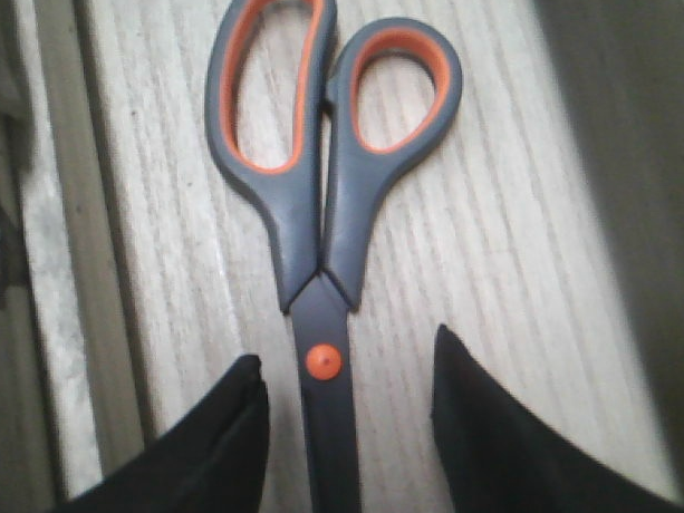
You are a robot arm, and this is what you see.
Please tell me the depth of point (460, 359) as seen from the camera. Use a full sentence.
The depth of point (460, 359) is 106 millimetres.
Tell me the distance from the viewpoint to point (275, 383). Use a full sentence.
The distance from the camera to point (275, 383) is 157 millimetres.
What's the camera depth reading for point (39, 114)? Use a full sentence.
The camera depth at point (39, 114) is 119 millimetres.
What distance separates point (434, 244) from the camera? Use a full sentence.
Point (434, 244) has a depth from the camera of 176 millimetres.
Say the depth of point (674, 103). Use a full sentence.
The distance from the camera to point (674, 103) is 202 millimetres.
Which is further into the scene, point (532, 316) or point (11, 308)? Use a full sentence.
Of the pair point (532, 316) and point (11, 308), the one farther out is point (532, 316).
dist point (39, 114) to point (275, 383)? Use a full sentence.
Taking depth into account, point (39, 114) and point (275, 383) are 90 millimetres apart.
